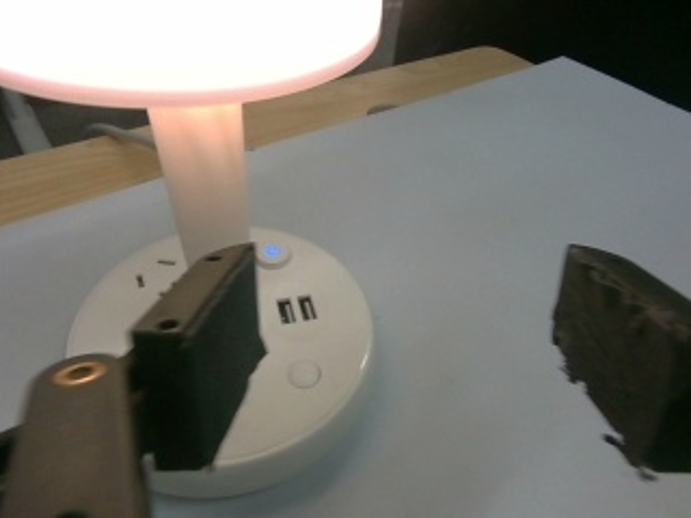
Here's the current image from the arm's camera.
Question: camera to point [430, 242] distance pls
Roughly is fine.
Answer: 274 mm

Question: Give me the depth of point [14, 216]. Roughly is fine.
Answer: 288 mm

Question: Which of the round button at [305, 374] and point [335, 171] is the camera farther from?
Answer: Point [335, 171]

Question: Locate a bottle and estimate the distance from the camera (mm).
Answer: No bottle in this image

Question: Tell me which of point [651, 67] and the blue-lit button sits nearer to the lens.
Answer: The blue-lit button

